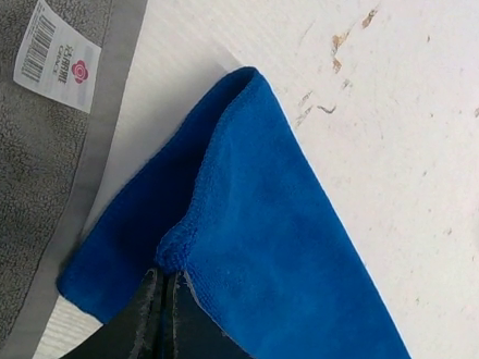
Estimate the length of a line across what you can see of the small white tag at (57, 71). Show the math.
Actual size ≈ 3.0 cm
Opposite edges: (47, 97), (74, 29)
Size in the image = √((74 − 47)² + (97 − 29)²) = 73 px
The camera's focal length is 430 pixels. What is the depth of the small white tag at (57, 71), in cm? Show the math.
Depth = focal length × actual size ÷ size in the image = 430 × 3.0 ÷ 73 = 17.7 cm
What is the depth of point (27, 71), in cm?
15.2
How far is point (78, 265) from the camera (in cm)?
19.4
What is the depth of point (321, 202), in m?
0.266
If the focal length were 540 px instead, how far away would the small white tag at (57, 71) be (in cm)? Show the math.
Depth = focal length × actual size ÷ size in the image = 540 × 3.0 ÷ 73 = 22.2 cm
